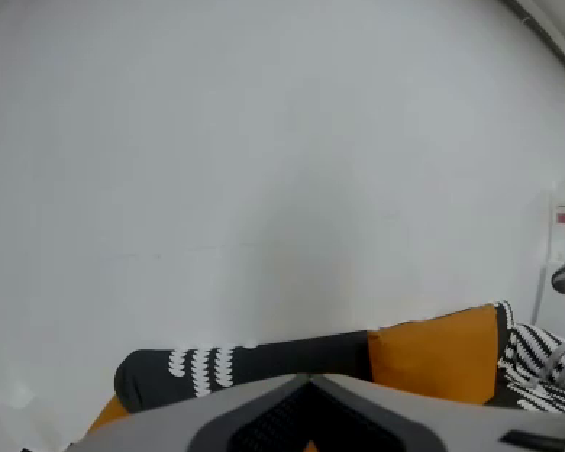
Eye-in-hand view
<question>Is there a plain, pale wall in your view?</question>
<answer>Yes, a plain, pale wall fills most of the view.</answer>
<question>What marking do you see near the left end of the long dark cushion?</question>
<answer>It has rows of white, leaf-like or braided stripes running across it.</answer>
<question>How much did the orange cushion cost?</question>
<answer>I can't tell from the photo what the orange cushion cost.</answer>
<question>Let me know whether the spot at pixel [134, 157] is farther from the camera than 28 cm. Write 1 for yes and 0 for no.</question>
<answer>1</answer>
